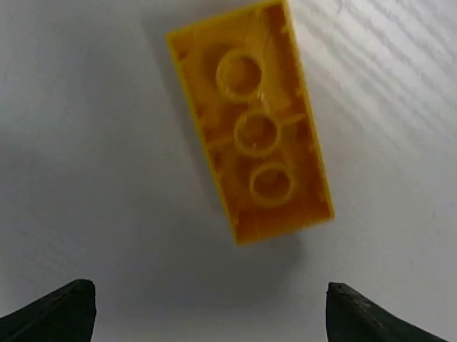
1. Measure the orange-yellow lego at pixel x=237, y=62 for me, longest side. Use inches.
2.6 inches
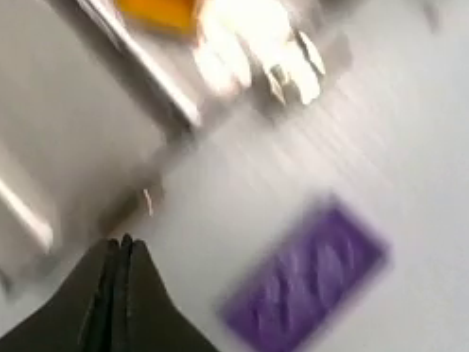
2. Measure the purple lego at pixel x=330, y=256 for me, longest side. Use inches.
2.4 inches
